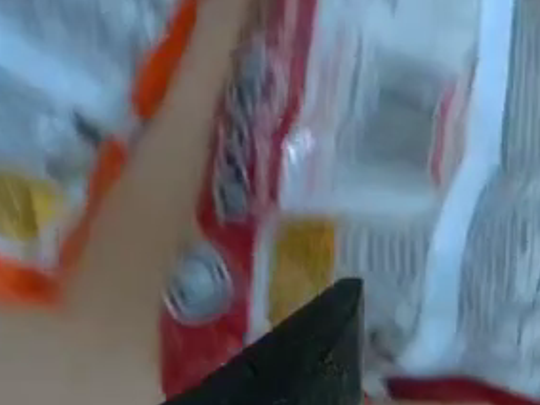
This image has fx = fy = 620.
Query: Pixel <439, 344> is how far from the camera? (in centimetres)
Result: 14.4 centimetres.
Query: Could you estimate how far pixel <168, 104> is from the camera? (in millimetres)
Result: Looks like 180 millimetres.
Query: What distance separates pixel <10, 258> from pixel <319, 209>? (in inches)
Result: I'd say 2.8 inches.
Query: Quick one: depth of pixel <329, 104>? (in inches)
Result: Pixel <329, 104> sits about 5.7 inches away.
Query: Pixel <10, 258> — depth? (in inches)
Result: It's about 6.1 inches away.
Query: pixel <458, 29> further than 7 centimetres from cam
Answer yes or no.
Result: Yes.
